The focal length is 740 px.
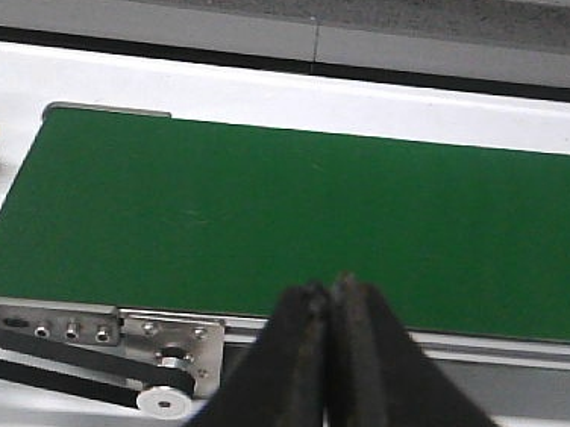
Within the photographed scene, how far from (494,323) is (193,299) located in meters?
0.15

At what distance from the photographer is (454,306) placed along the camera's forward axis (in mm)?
385

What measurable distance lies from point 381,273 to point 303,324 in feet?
0.98

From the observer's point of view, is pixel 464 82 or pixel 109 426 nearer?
pixel 109 426

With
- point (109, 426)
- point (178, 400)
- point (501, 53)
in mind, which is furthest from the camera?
point (501, 53)

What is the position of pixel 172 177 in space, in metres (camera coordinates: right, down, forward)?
(-0.066, -0.021, 0.437)

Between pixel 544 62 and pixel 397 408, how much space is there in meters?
0.59

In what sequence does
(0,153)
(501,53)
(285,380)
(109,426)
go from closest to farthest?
(285,380)
(109,426)
(0,153)
(501,53)

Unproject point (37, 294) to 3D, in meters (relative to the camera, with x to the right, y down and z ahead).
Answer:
(-0.120, 0.039, 0.373)

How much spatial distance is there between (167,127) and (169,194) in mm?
59

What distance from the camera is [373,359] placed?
92 millimetres

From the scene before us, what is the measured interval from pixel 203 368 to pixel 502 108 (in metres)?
0.37

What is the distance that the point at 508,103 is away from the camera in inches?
24.81

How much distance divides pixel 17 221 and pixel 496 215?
10.53 inches

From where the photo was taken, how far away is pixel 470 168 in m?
0.46

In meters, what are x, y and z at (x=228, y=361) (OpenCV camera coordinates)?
(-0.031, 0.082, 0.425)

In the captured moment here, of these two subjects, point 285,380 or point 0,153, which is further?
point 0,153

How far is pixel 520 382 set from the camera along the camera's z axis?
439 millimetres

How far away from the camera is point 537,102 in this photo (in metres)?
0.64

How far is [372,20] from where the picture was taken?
594 mm

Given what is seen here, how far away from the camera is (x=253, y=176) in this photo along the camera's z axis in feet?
1.45

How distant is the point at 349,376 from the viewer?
0.10 m

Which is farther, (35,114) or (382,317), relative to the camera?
(35,114)
